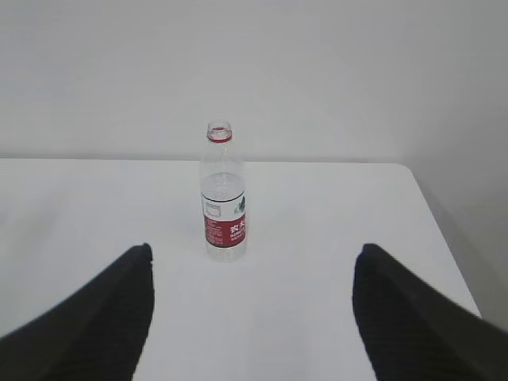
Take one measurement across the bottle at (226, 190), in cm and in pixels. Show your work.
Real size ≈ 5.8 cm
Edge pixels: (201, 191), (244, 190)
Size in pixels = √((244 - 201)² + (191 - 190)²) = 43 px
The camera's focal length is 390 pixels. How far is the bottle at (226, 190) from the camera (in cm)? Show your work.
Distance = focal length · real size / size in pixels = 390 · 5.8 / 43 = 52.6 cm
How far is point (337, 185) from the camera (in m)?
0.75
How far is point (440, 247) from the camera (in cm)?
62.1
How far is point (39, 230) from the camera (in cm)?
65.0
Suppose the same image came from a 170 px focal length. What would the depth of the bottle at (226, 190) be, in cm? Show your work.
Distance = focal length · real size / size in pixels = 170 · 5.8 / 43 = 22.9 cm
